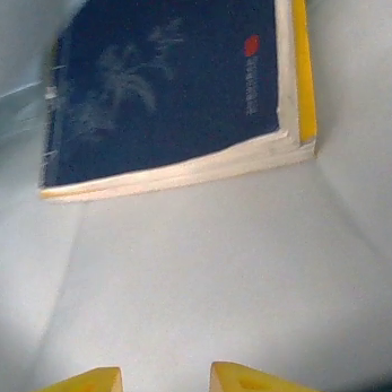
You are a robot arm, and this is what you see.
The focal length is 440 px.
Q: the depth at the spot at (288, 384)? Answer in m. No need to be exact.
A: 0.08 m.
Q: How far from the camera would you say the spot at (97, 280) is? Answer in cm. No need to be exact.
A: Maybe 23 cm.
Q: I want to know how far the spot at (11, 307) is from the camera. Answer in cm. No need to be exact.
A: About 26 cm from the camera.
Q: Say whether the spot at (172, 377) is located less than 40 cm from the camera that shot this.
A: Yes
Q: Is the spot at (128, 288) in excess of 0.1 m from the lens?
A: Yes
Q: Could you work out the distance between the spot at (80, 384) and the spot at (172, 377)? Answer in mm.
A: Just about 127 mm.
